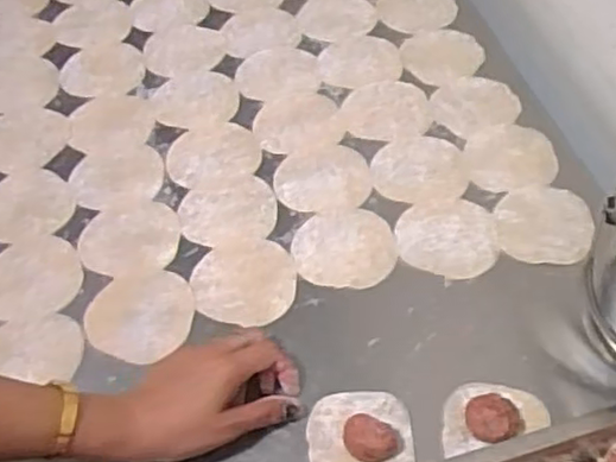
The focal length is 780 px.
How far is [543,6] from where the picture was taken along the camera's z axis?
77.4 centimetres

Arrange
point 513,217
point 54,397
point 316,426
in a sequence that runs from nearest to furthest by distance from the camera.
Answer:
point 54,397 < point 316,426 < point 513,217

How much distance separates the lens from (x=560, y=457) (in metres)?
0.517

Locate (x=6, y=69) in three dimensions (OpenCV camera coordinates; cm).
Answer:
(-31.8, -17.1, 82.7)

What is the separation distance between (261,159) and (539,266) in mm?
272

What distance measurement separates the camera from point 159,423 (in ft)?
1.718

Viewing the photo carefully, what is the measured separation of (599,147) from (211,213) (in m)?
0.354

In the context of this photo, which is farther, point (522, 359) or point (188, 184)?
point (188, 184)

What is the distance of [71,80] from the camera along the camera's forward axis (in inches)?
31.98

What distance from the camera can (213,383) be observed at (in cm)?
53.6

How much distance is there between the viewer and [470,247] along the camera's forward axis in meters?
0.652

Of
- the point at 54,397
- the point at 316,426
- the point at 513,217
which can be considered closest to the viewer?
the point at 54,397

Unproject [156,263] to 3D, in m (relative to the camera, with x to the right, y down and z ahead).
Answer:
(-0.129, 0.027, 0.668)

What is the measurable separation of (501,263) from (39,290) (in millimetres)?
386

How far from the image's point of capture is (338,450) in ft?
1.836

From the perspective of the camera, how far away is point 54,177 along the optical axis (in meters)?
0.737

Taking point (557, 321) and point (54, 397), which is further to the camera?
point (557, 321)

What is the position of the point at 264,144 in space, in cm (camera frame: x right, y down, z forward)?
(-4.2, -8.3, 74.4)

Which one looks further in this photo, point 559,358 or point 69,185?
point 69,185

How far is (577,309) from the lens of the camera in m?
0.612

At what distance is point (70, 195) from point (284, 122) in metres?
0.211

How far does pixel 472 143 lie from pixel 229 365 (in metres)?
0.328

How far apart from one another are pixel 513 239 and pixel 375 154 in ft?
0.495
